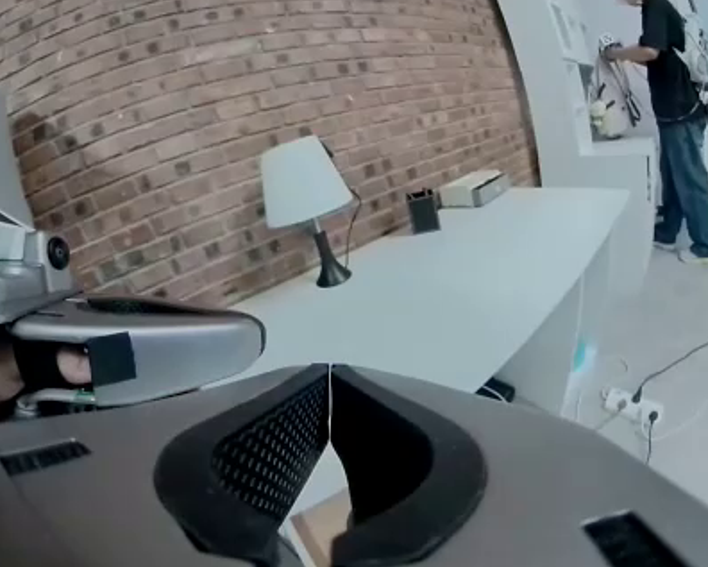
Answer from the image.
the point at (120, 392) distance from viewpoint: 79 mm.
the point at (303, 40) camera distance: 594 mm.
the point at (140, 152) → the point at (580, 211) length: 1171 mm.
